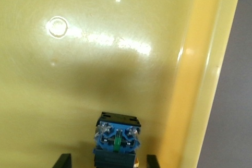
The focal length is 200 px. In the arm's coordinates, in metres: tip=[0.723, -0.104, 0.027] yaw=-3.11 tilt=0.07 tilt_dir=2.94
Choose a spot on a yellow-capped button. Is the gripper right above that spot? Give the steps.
Yellow-capped button: pixel (116, 148)
Spot straight below the gripper: (110, 165)
Offset right in the picture: about 0.005 m
Offset up in the picture: about 0.015 m
Picture right, in the arm's axes = (cos(yaw), sin(yaw)) = (cos(-3.11), sin(-3.11)) = (-1.000, -0.032)
Picture up, in the arm's axes = (-sin(yaw), cos(yaw)) = (0.032, -1.000)
Move = offset right * picture right + offset up * picture up = 0.005 * (-1.000, -0.032) + 0.015 * (0.032, -1.000) = (-0.005, -0.015) m
Target = tip + move = (0.723, -0.104) + (-0.005, -0.015) = (0.718, -0.119) m
Length of the move = sqrt((-0.005)^2 + (-0.015)^2) = 0.016 m
Lined up (within 0.02 m)? 0.016 < 0.02, so yes
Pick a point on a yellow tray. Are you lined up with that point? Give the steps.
Yellow tray: pixel (60, 70)
Spot straight below the gripper: (110, 165)
Offset right in the picture: about -0.041 m
Offset up in the picture: about 0.077 m
Picture right, in the arm's axes = (cos(yaw), sin(yaw)) = (cos(-3.11), sin(-3.11)) = (-1.000, -0.032)
Picture up, in the arm's axes = (-sin(yaw), cos(yaw)) = (0.032, -1.000)
Move = offset right * picture right + offset up * picture up = -0.041 * (-1.000, -0.032) + 0.077 * (0.032, -1.000) = (0.043, -0.076) m
Target = tip + move = (0.723, -0.104) + (0.043, -0.076) = (0.766, -0.180) m
Length of the move = sqrt(0.043^2 + (-0.076)^2) = 0.087 m
Lined up (within 0.02 m)? 0.087 >= 0.02, so no
